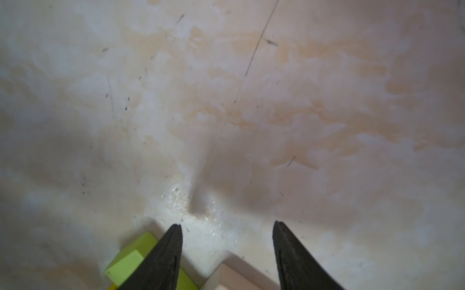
gripper-frame in-plane fingertip move to the pale block seen at column 226, row 279: 0 cm to the left, 4 cm down
